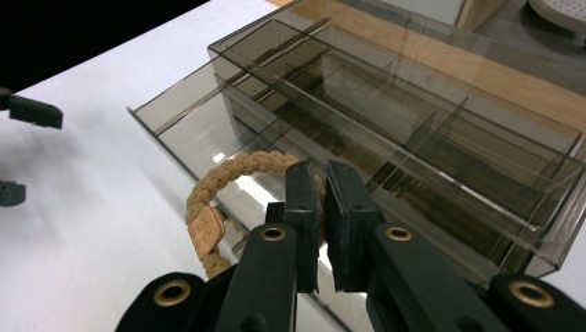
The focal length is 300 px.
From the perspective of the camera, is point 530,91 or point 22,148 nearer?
point 530,91

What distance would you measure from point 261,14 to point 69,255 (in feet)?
1.302

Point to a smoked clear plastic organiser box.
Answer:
(442,130)

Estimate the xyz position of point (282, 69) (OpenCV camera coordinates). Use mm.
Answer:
(-9, -83, 260)

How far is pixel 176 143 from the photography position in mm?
311

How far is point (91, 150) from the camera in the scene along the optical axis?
1.031 feet

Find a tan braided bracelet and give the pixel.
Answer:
[237, 173]

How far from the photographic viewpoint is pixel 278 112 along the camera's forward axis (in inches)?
7.75

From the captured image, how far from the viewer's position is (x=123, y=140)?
32.0 centimetres

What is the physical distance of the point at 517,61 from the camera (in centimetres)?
20.5

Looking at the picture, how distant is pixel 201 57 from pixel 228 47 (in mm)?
204

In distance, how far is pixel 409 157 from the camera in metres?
0.147

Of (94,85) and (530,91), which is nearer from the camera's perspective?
(530,91)

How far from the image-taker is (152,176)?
11.31 inches

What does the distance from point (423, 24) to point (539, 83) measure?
9.2 centimetres

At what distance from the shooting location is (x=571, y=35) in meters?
1.316

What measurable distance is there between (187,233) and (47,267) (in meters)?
0.113

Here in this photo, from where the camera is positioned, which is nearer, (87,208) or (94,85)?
(87,208)

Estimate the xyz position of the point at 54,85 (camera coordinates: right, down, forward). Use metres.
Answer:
(-0.310, -0.105, 0.388)
